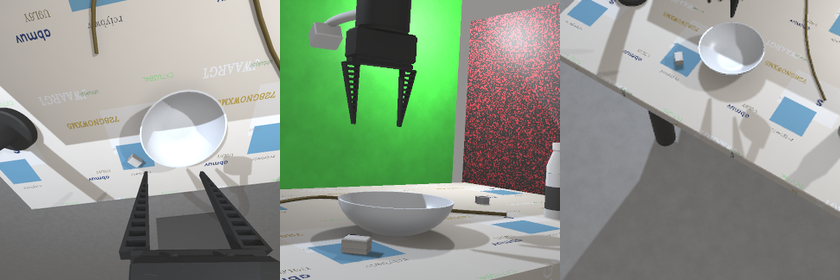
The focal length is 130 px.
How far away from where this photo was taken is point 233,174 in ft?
1.125

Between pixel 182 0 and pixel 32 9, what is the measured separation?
0.213 metres

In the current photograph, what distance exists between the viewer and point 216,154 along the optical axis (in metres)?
0.314

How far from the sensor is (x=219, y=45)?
20.7cm

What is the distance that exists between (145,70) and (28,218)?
8.528 feet

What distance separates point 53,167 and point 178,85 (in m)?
0.349

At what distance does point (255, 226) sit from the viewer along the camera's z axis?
193.7 cm

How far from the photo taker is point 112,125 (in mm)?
284

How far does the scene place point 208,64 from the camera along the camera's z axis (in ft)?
0.724

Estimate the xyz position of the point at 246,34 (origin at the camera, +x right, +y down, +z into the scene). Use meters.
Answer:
(0.167, -0.165, 0.198)

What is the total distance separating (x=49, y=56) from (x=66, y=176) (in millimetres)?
271

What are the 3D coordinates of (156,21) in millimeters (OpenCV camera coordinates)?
(26, -177, 197)

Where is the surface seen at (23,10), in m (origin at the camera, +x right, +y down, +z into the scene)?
(-0.165, -0.186, 0.199)

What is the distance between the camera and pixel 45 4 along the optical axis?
0.640ft

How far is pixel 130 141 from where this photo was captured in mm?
303

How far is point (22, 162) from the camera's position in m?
0.343

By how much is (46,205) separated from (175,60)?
0.524 metres

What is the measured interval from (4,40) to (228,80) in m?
0.373
